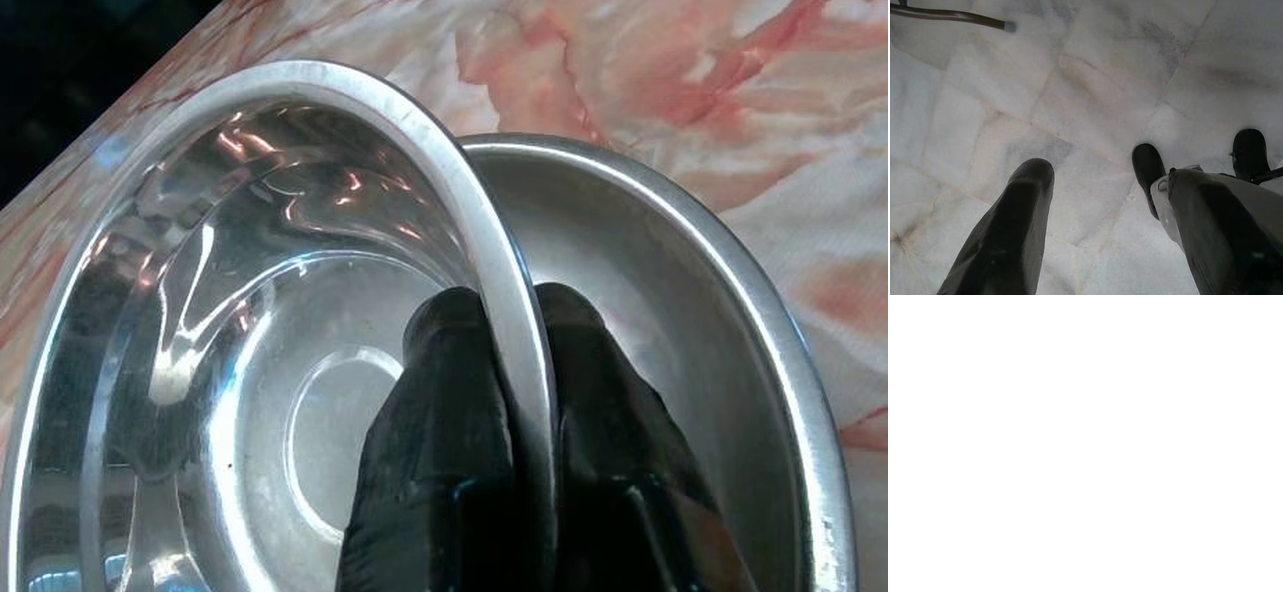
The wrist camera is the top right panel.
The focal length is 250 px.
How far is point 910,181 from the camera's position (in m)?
0.717

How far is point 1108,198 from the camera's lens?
0.644 metres

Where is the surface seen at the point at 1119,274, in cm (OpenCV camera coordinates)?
(8.6, 33.3, 65.4)

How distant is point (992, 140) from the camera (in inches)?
26.60

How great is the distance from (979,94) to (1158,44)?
476 millimetres

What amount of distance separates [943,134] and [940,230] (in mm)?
274

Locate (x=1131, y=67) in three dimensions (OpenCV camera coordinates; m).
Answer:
(0.111, -0.195, 0.614)

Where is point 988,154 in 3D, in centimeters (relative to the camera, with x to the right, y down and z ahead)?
(-26.2, 1.9, 67.9)

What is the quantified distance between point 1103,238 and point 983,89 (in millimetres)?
505

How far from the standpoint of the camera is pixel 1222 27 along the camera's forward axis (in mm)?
582

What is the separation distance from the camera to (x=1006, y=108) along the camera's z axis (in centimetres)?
66.4

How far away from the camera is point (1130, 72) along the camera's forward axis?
61.5cm

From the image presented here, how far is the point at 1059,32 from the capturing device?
63.3 centimetres

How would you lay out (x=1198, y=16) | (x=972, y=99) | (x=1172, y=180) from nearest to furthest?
(x=1172, y=180)
(x=1198, y=16)
(x=972, y=99)

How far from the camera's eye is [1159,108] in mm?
613

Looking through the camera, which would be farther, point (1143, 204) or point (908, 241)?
point (908, 241)

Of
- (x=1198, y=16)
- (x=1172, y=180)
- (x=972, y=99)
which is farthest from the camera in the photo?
(x=972, y=99)

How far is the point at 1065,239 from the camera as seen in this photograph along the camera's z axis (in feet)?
2.181

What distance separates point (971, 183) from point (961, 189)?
0.036m

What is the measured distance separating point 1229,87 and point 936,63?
75.6 centimetres

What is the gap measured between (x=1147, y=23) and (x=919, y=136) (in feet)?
2.225
